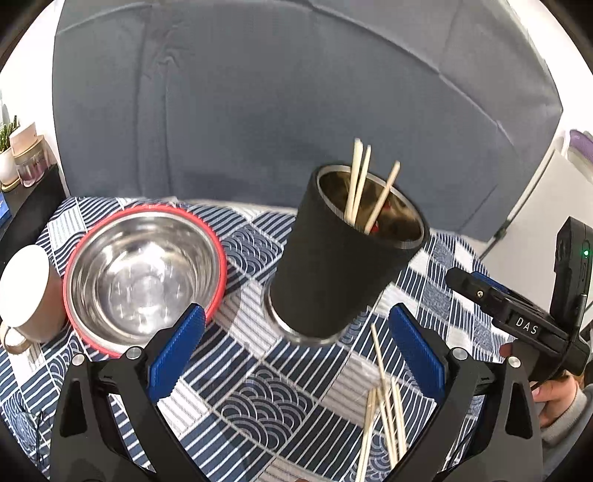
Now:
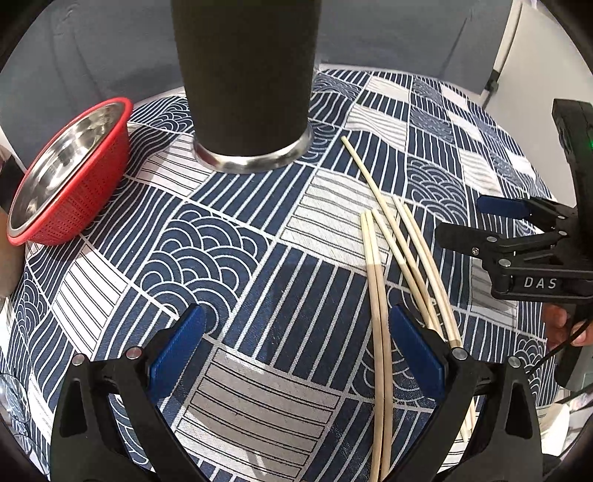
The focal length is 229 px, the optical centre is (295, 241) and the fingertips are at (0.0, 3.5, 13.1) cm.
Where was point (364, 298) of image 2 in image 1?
[358, 439]
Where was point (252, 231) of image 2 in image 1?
[305, 395]
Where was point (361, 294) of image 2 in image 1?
[357, 437]
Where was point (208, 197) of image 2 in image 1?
[277, 362]
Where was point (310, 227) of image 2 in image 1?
[339, 396]
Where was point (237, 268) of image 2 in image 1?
[293, 417]
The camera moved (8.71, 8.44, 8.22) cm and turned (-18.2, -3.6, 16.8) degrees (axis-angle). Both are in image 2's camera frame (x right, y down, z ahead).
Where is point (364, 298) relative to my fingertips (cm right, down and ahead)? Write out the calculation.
Match in image 1: (358, 439)
Lens distortion: too large to triangulate
Estimated depth ≈ 13.2 cm
Right of the camera ≈ 4.2 cm
Down from the camera ≈ 3.5 cm
From the fingertips = (right, down, depth) − fingertips = (4.2, 3.5, 13.2) − (0.0, 3.5, 13.1) = (4.2, 0.0, 0.1) cm
Between the fingers? maybe
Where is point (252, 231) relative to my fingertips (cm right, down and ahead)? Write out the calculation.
Match in image 1: (305, 395)
Lens distortion: too large to triangulate
Estimated depth ≈ 15.0 cm
Right of the camera = (x − centre x) × depth / focal length = (252 − 295) × 15.0 / 229 = -2.8 cm
Down from the camera = (y − centre y) × depth / focal length = (231 − 241) × 15.0 / 229 = -0.7 cm
From the fingertips = (right, down, depth) − fingertips = (-2.8, -0.7, 15.0) − (0.0, 3.5, 13.1) = (-2.8, -4.2, 1.9) cm
Between the fingers? no
